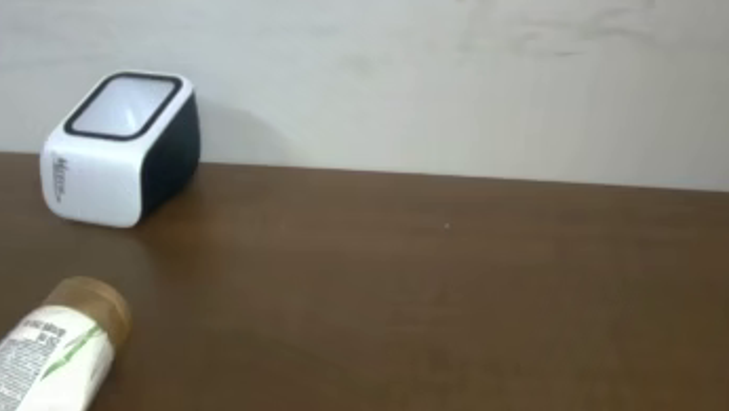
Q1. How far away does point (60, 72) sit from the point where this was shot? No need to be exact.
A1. ~0.64 m

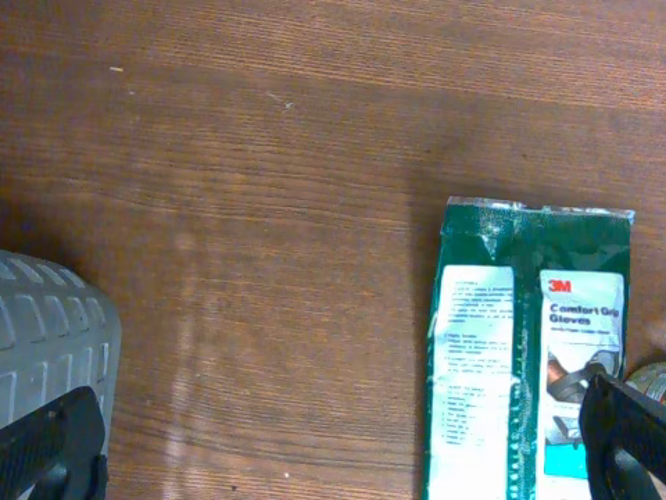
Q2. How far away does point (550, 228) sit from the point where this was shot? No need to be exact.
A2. ~0.30 m

